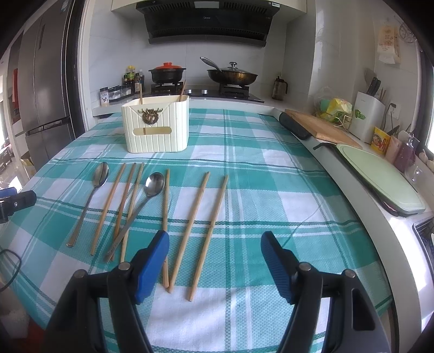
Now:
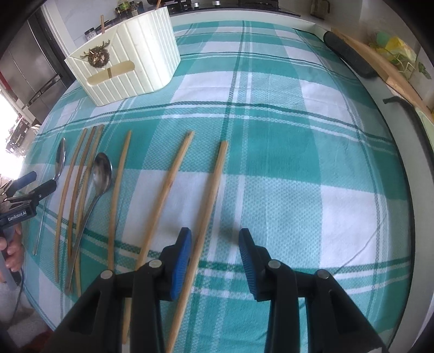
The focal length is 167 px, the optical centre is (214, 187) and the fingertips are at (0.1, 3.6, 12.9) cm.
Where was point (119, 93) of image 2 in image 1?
[153, 147]
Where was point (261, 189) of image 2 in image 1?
[248, 193]
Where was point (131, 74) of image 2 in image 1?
[167, 136]
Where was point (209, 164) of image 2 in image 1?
[220, 185]
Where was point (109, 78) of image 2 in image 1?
[150, 134]
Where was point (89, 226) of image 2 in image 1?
[140, 213]
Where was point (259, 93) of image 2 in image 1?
[239, 157]
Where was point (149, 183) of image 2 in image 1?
[189, 192]
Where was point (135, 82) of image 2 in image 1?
[167, 143]
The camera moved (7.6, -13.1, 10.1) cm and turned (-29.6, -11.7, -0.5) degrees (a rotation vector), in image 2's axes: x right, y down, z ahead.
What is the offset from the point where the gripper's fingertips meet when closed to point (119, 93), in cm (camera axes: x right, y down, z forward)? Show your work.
Same point in image 1: (153, 147)
Lens distortion: too large to triangulate
Depth: about 20.6 cm
Right of the camera: about -15.4 cm
Down from the camera: about -15.3 cm
Offset = (right, down, depth) - fingertips = (-15.4, -15.3, 20.6) - (0.1, 3.6, 12.9) = (-15.5, -18.9, 7.7) cm
Between the fingers? no
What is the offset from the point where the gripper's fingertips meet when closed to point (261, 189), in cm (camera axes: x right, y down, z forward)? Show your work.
Same point in image 1: (248, 193)
Lens distortion: small
Corrected for the turn = (248, 193) rotated by (29.6, 11.7, 0.5) degrees = (294, 97)
Shift in y = 97 - 189 = -92 px
Pixels from centre = 97 - 187 = -90 px
Depth = (focal length * move down - pixels from centre * move ahead) / shift = (167 * (-13.1) - (-90) * 10.1) / (-92) = (-2187.7 - (-909)) / (-92) = -1278.7 / (-92) = 13.9 cm
Right of the camera = (x - centre x) * depth / focal length = (261 - 214) * 13.9 / 167 = 3.9 cm
Down from the camera = (y - centre y) * depth / focal length = (189 - 187) * 13.9 / 167 = 0.2 cm
Offset = (right, down, depth) - fingertips = (3.9, 0.2, 13.9) - (0.1, 3.6, 12.9) = (3.8, -3.4, 1.0) cm
Between the fingers? no
